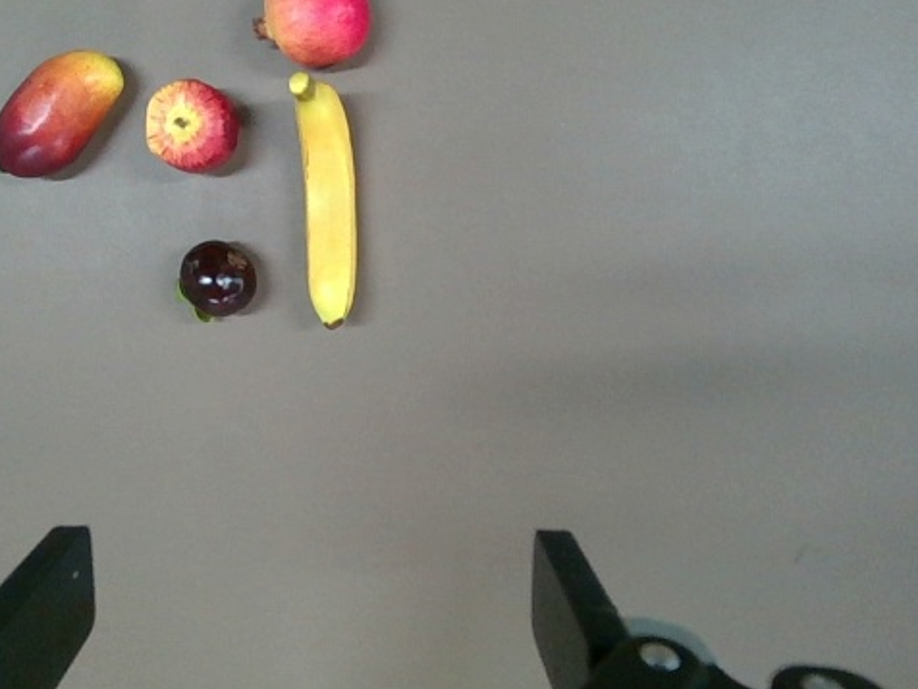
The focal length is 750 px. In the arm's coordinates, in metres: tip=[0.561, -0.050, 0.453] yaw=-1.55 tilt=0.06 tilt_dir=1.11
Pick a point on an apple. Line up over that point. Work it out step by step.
Apple: at (193, 128)
Where the gripper would land: (377, 327)
Offset right in the image ≈ -0.132 m
Offset up in the image ≈ 0.158 m
Image right, in the arm's axes = (cos(yaw), sin(yaw)) = (cos(-1.55), sin(-1.55)) = (0.021, -1.000)
Image up, in the arm's axes = (-sin(yaw), cos(yaw)) = (1.000, 0.021)
Move = offset right · image right + offset up · image up = -0.132 · (0.021, -1.000) + 0.158 · (1.000, 0.021) = (0.155, 0.135) m
New position = tip + move = (0.561, -0.050) + (0.155, 0.135) = (0.716, 0.085) m
Length of the move = √(0.155² + 0.135²) = 0.206 m
Lined up before the move (within 0.02 m)? 0.206 ≥ 0.02, so no
